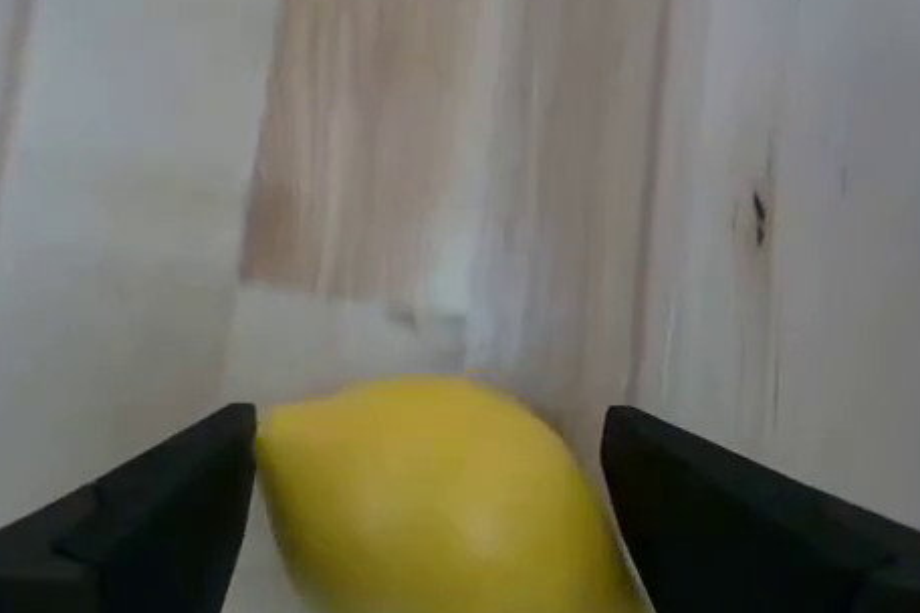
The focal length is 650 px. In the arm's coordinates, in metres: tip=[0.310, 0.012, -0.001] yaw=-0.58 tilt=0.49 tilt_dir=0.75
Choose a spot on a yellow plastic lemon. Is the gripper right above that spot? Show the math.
Yellow plastic lemon: at (434, 523)
Spot straight below the gripper: (433, 430)
Offset right in the image ≈ -0.004 m
Offset up in the image ≈ -0.012 m
Image right, in the arm's axes = (cos(yaw), sin(yaw)) = (cos(-0.58), sin(-0.58)) = (0.836, -0.548)
Image up, in the arm's axes = (-sin(yaw), cos(yaw)) = (0.548, 0.836)
Move = offset right · image right + offset up · image up = -0.004 · (0.836, -0.548) + (-0.012) · (0.548, 0.836) = (-0.010, -0.008) m
New position = tip + move = (0.310, 0.012) + (-0.010, -0.008) = (0.300, 0.004) m
Distance to move = √((-0.010)² + (-0.008)²) = 0.013 m
Lined up (within 0.02 m)? 0.013 < 0.02, so yes
